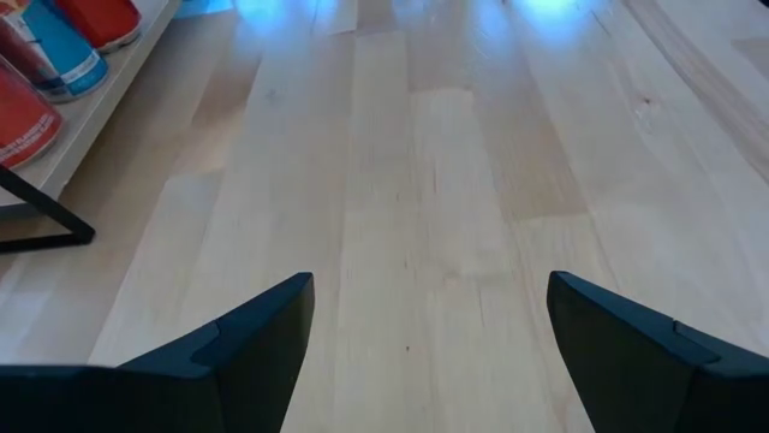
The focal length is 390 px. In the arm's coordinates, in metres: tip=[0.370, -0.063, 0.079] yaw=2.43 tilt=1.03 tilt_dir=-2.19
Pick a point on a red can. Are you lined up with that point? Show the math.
Red can: pixel (105, 18)
Going straight down, the gripper lands at: (438, 382)
Error right in the picture ≈ -0.237 m
Error up in the picture ≈ 0.261 m
Picture right, in the arm's axes = (cos(yaw), sin(yaw)) = (cos(2.43), sin(2.43)) = (-0.757, 0.653)
Picture up, in the arm's axes = (-sin(yaw), cos(yaw)) = (-0.653, -0.757)
Move = error right · picture right + error up · picture up = -0.237 · (-0.757, 0.653) + 0.261 · (-0.653, -0.757) = (0.009, -0.352) m
Target = tip + move = (0.370, -0.063) + (0.009, -0.352) = (0.379, -0.415) m
Distance to move = √(0.009² + (-0.352)²) = 0.352 m
Lined up (within 0.02 m)? 0.352 ≥ 0.02, so no
